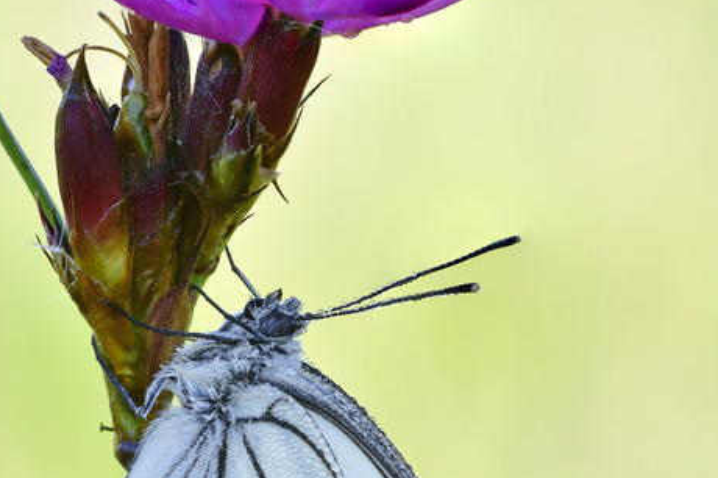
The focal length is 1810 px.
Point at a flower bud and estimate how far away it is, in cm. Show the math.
Pixel: (91, 180)
Edges: (81, 50), (106, 286)
Size in the image = sqrt((106 - 81)^2 + (286 - 50)^2) = 237 px
Physical size: about 1.4 cm
Distance from the camera = focal length * physical size / size in the image = 1810 * 1.4 / 237 = 10.7 cm
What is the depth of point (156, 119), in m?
0.111
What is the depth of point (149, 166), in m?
0.110
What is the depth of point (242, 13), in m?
0.109
